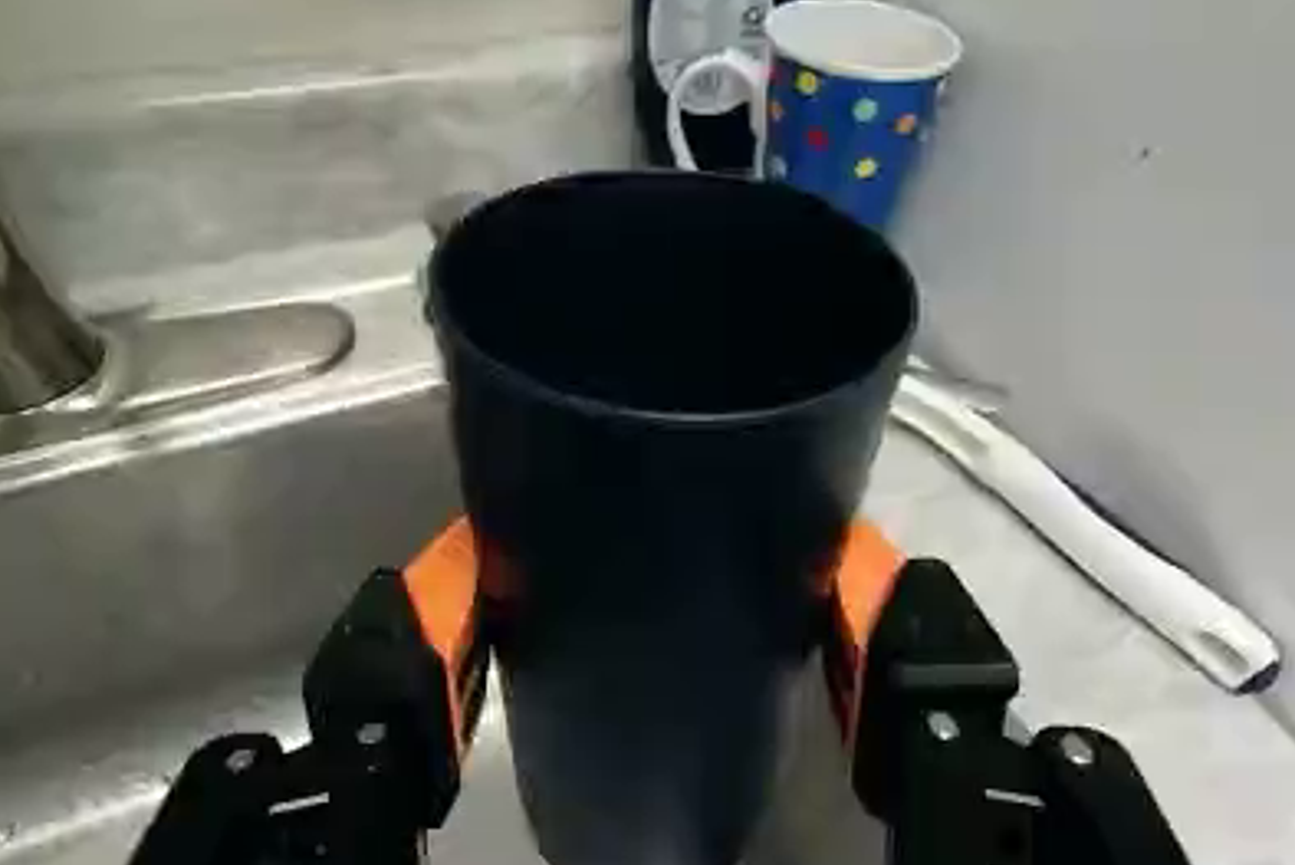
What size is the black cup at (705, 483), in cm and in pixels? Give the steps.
Actual size ~ 14.1 cm
Edges: (650, 175), (762, 796)
Size in the image = sqrt((762 - 650)**2 + (796 - 175)**2) = 631 px
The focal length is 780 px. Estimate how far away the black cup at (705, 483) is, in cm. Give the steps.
Distance from the camera = focal length * actual size / size in the image = 780 * 14.1 / 631 = 17.4 cm
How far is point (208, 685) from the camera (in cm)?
41.0
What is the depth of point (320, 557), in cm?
39.7
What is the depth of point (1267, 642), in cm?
28.2
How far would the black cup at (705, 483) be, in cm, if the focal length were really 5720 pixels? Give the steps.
Distance from the camera = focal length * actual size / size in the image = 5720 * 14.1 / 631 = 127.8 cm
